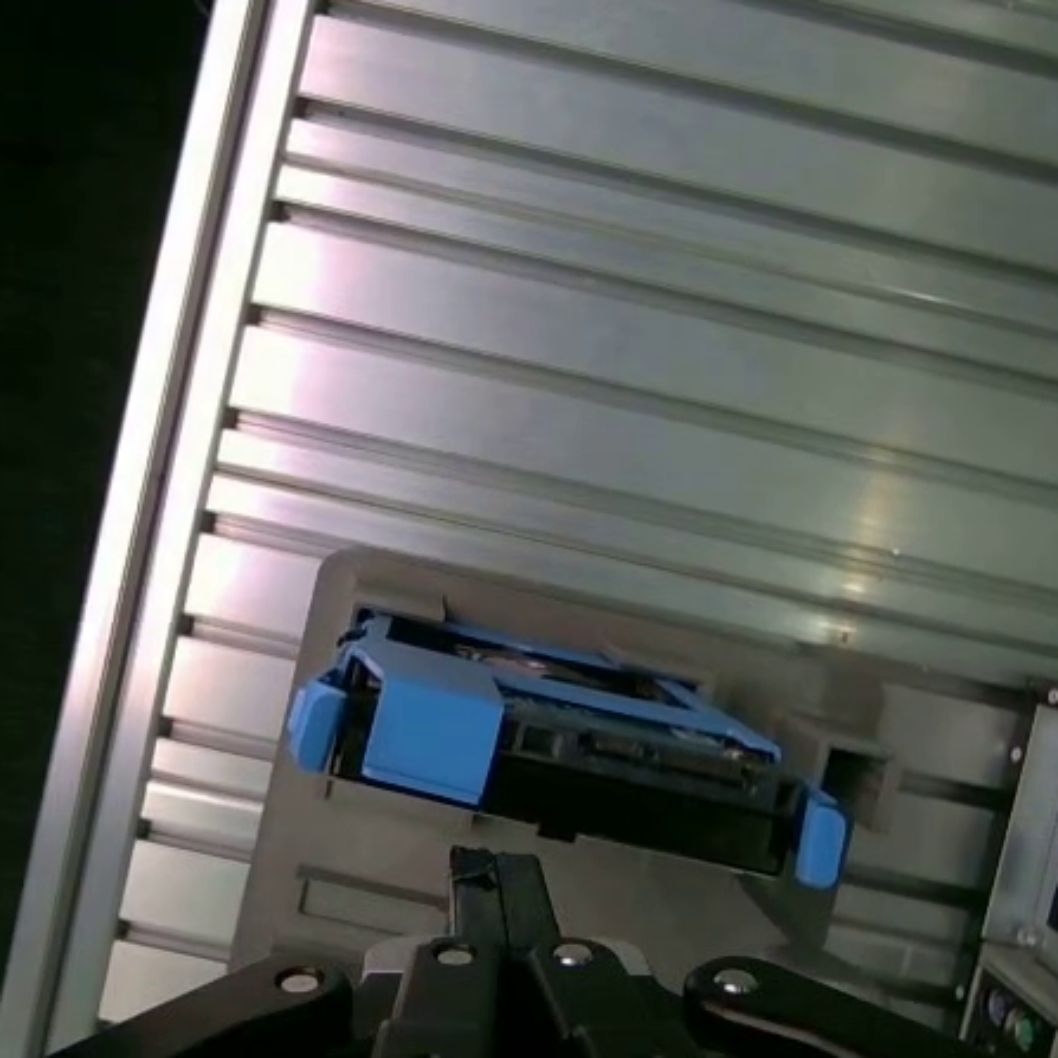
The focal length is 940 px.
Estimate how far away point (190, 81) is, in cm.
114.9
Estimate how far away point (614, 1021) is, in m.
0.092
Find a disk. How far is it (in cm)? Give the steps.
Pixel: (630, 760)
Endpoints: (316, 679), (844, 814)
Span in pixels = √((844 − 316)² + (814 − 679)²) = 545 px
True span ≈ 11.3 cm
Depth = focal length × true span ÷ span in pixels = 940 × 11.3 ÷ 545 = 19.5 cm
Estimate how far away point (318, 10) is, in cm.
35.0
